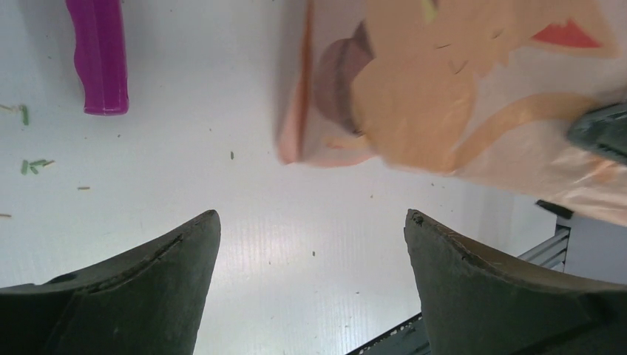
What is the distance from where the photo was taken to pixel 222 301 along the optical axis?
0.256 metres

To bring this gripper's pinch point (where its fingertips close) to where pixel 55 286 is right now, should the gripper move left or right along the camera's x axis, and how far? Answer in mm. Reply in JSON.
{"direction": "left", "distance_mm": 50}

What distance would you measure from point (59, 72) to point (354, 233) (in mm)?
263

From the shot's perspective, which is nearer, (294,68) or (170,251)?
(170,251)

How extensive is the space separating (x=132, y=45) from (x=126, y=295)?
177 millimetres

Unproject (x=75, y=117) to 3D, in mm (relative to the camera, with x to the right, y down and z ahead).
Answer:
(-141, -36, 185)

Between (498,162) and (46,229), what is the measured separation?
0.264 meters

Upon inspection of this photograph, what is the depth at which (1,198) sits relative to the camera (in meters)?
0.173

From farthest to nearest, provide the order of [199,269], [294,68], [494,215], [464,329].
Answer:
[494,215], [294,68], [199,269], [464,329]

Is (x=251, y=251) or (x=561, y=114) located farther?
(x=251, y=251)

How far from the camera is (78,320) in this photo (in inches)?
2.38

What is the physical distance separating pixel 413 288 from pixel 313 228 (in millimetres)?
186

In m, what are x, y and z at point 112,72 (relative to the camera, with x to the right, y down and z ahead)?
(-0.111, -0.059, 0.173)

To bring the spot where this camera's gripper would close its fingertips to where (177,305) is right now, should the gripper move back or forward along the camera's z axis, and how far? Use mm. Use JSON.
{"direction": "back", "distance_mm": 47}

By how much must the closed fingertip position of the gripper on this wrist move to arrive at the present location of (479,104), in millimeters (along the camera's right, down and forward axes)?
(91, -58, 22)

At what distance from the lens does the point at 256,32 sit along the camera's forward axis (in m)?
0.237

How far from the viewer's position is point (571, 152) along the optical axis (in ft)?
0.517

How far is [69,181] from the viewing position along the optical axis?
0.618ft

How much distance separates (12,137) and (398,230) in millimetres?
332

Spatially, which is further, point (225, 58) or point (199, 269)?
point (225, 58)

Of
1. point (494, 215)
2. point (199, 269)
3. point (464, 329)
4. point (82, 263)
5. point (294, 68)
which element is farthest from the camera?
point (494, 215)

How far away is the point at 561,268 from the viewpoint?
678mm

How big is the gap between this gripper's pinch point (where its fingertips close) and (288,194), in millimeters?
127

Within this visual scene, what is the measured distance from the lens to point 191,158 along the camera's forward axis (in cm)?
22.5

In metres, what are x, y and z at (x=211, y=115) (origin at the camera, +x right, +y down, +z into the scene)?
(-0.075, -0.045, 0.228)

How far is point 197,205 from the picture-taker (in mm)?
233

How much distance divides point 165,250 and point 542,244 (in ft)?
2.312
